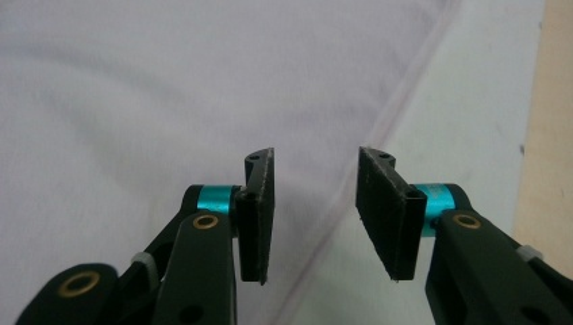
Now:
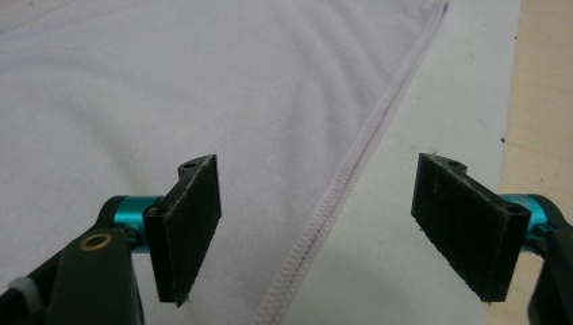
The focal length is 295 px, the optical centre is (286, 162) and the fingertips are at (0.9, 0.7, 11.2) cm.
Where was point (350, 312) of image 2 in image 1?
out of view
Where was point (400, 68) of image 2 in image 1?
[416, 57]
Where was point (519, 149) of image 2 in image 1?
[539, 157]
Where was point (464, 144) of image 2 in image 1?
[478, 152]
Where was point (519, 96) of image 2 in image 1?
[541, 94]
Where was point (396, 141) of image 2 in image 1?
[402, 149]
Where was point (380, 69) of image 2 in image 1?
[392, 60]
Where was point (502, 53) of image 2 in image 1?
[524, 44]
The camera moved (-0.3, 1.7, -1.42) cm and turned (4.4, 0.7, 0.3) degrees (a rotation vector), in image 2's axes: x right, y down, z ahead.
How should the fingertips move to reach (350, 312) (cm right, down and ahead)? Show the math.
In image 1: out of view, so can't triangulate
Depth ≈ 11.8 cm
Right of the camera = (x - centre x) * depth / focal length = (350 - 286) * 11.8 / 295 = 2.6 cm
Down from the camera = (y - centre y) * depth / focal length = (312 - 162) * 11.8 / 295 = 6.0 cm
From the fingertips = (right, down, depth) - fingertips = (2.6, 6.0, 11.8) - (0.9, 0.7, 11.2) = (1.7, 5.3, 0.6) cm
Between the fingers? no
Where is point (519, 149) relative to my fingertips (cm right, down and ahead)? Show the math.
In image 1: (539, 157)
Lens distortion: small
Corrected for the turn = (539, 157) rotated by (-4.4, -0.7, -0.3) degrees = (533, 178)
Parallax in y = 178 - 149 = 29 px
Pixels from centre = 178 - 162 = 16 px
Depth = (focal length * move down - pixels from centre * move ahead) / parallax = (295 * 1.7 - 16 * (-1.42)) / 29 = (501.5 - (-22.72)) / 29 = 524.22 / 29 = 18.1 cm
Right of the camera ≈ 14.5 cm
Down from the camera ≈ -0.8 cm
From the fingertips = (right, down, depth) - fingertips = (14.5, -0.8, 18.1) - (0.9, 0.7, 11.2) = (13.6, -1.5, 6.9) cm
Between the fingers? no
